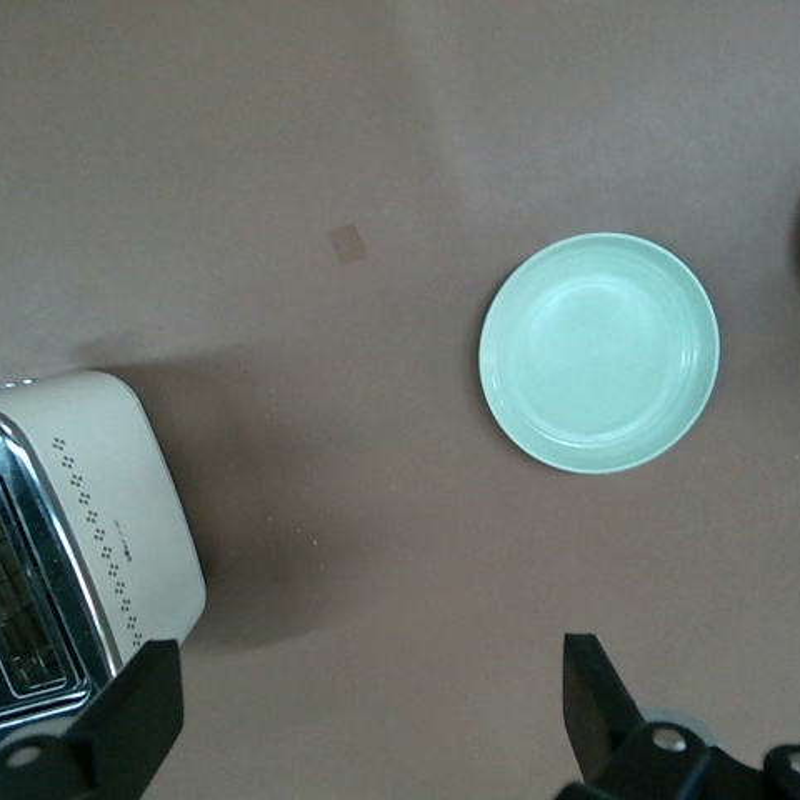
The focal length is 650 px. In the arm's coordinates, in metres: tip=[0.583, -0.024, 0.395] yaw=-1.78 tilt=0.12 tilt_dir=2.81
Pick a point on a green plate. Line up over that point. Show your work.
Green plate: at (599, 350)
Where the gripper would land: (411, 383)
Offset right in the image ~ 0.161 m
Offset up in the image ~ 0.027 m
Image right, in the arm's axes = (cos(yaw), sin(yaw)) = (cos(-1.78), sin(-1.78)) = (-0.208, -0.978)
Image up, in the arm's axes = (-sin(yaw), cos(yaw)) = (0.978, -0.208)
Move = offset right * image right + offset up * image up = 0.161 * (-0.208, -0.978) + 0.027 * (0.978, -0.208) = (-0.007, -0.163) m
New position = tip + move = (0.583, -0.024) + (-0.007, -0.163) = (0.576, -0.187) m
Length of the move = sqrt((-0.007)**2 + (-0.163)**2) = 0.163 m
Lined up to begin with (within 0.02 m)? 0.163 >= 0.02, so no
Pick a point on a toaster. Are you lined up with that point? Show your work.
Toaster: at (35, 487)
Where the gripper would land: (411, 383)
Offset right in the image ~ -0.226 m
Offset up in the image ~ -0.030 m
Image right, in the arm's axes = (cos(yaw), sin(yaw)) = (cos(-1.78), sin(-1.78)) = (-0.208, -0.978)
Image up, in the arm's axes = (-sin(yaw), cos(yaw)) = (0.978, -0.208)
Move = offset right * image right + offset up * image up = -0.226 * (-0.208, -0.978) + (-0.030) * (0.978, -0.208) = (0.018, 0.227) m
New position = tip + move = (0.583, -0.024) + (0.018, 0.227) = (0.601, 0.203) m
Length of the move = sqrt(0.018**2 + 0.227**2) = 0.228 m
Lined up (within 0.02 m)? 0.228 >= 0.02, so no
